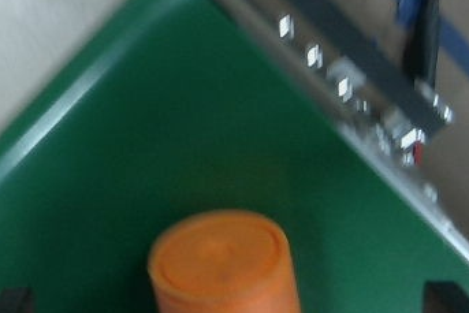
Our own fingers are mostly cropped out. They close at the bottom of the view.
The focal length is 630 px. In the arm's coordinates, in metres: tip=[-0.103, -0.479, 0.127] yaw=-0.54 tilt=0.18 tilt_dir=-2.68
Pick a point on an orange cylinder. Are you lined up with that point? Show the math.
Orange cylinder: pixel (219, 267)
Where the gripper would land: (227, 189)
Gap right in the image ≈ -0.002 m
Gap up in the image ≈ -0.019 m
Image right, in the arm's axes = (cos(yaw), sin(yaw)) = (cos(-0.54), sin(-0.54)) = (0.858, -0.514)
Image up, in the arm's axes = (-sin(yaw), cos(yaw)) = (0.514, 0.858)
Move = gap right × image right + gap up × image up = -0.002 × (0.858, -0.514) + (-0.019) × (0.514, 0.858) = (-0.011, -0.015) m
New position = tip + move = (-0.103, -0.479) + (-0.011, -0.015) = (-0.114, -0.494) m
Length of the move = √((-0.011)² + (-0.015)²) = 0.019 m
Lined up (within 0.02 m)? 0.019 < 0.02, so yes
